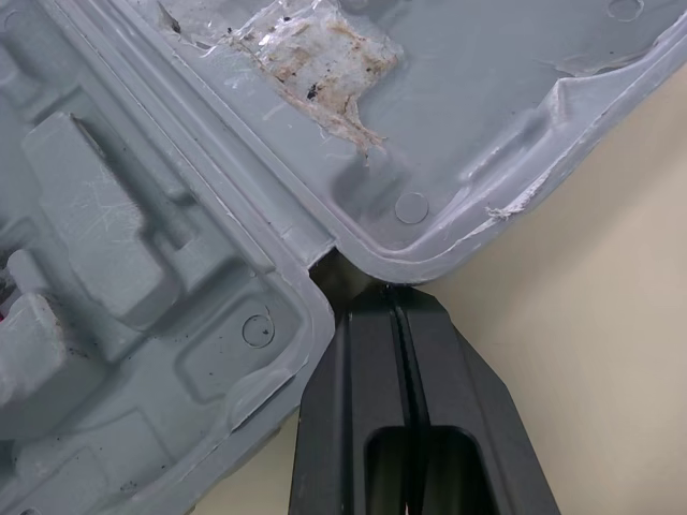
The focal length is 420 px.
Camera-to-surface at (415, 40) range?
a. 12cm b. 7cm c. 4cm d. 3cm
a. 12cm
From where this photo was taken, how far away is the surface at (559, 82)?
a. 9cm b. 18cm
a. 9cm
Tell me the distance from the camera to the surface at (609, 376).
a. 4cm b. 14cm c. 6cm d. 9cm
d. 9cm
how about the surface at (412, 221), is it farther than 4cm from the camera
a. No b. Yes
b. Yes
